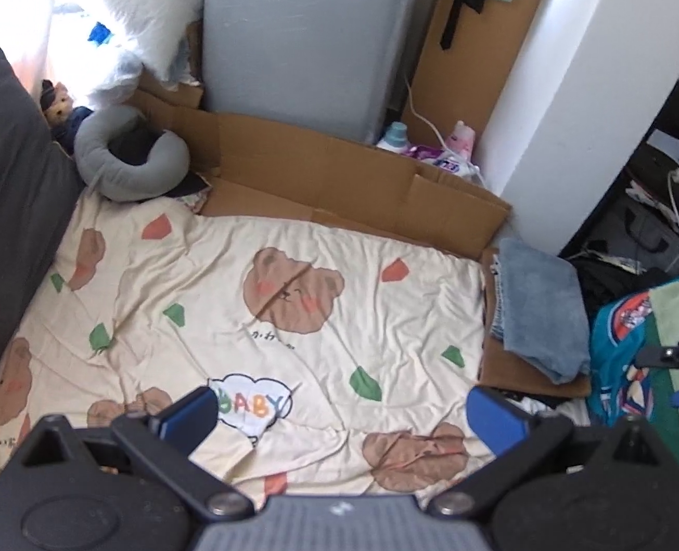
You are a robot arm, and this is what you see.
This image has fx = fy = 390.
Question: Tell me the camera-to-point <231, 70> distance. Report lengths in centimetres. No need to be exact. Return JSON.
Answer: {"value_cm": 82}

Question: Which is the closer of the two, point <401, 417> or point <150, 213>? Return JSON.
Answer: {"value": "point <401, 417>"}

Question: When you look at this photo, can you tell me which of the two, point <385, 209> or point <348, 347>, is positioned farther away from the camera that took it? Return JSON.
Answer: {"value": "point <385, 209>"}

